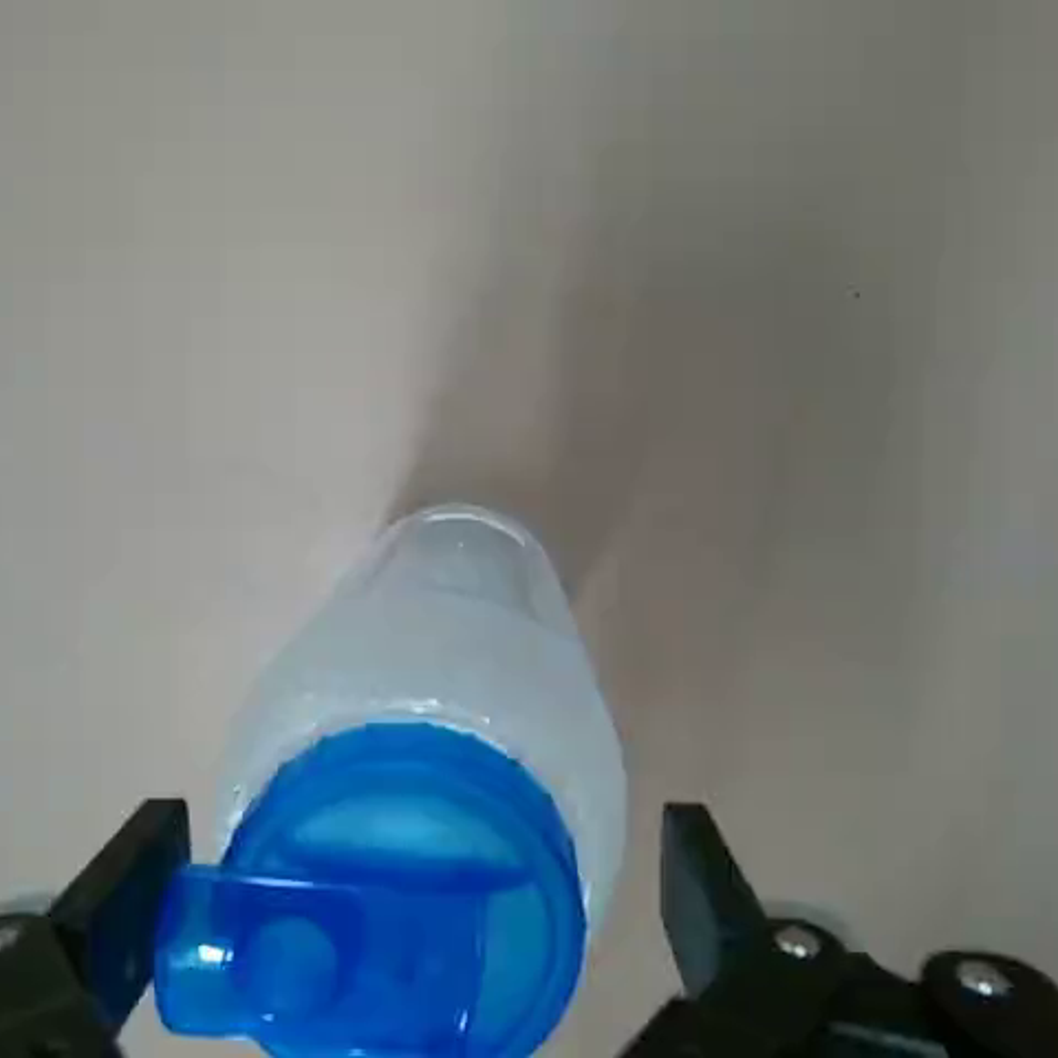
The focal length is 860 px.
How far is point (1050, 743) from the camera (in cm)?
37.8
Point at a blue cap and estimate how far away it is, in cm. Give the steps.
Position in the image: (391, 909)
Opposite edges: (168, 890), (580, 890)
Span in the image = 580 - 168 = 412 px
Physical span ~ 6.4 cm
Depth = focal length * physical span / span in the image = 860 * 6.4 / 412 = 13.4 cm
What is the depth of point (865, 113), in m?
0.34
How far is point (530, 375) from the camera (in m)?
0.36
